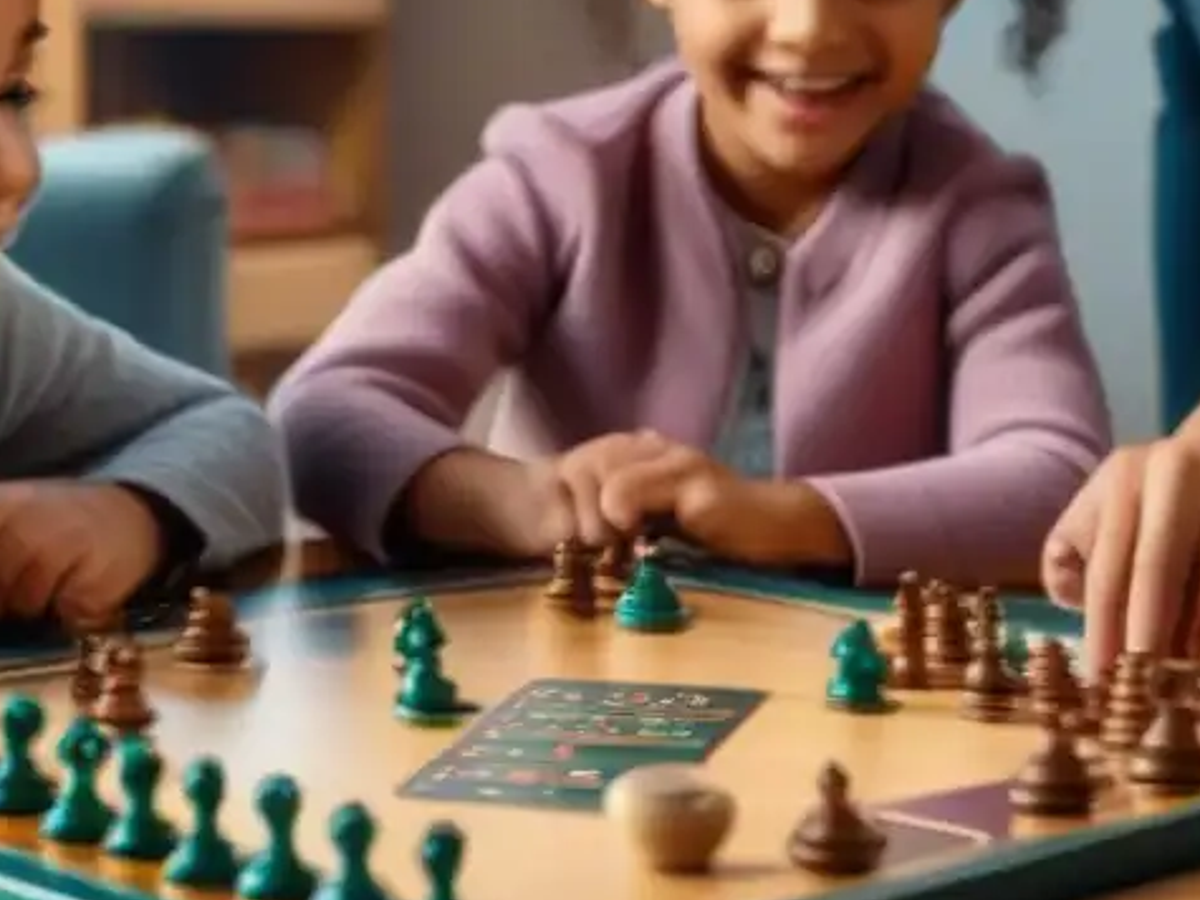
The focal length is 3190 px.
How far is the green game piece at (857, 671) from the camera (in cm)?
97.1
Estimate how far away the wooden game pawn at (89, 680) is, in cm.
97.9
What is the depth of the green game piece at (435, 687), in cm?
94.0
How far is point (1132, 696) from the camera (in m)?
0.918
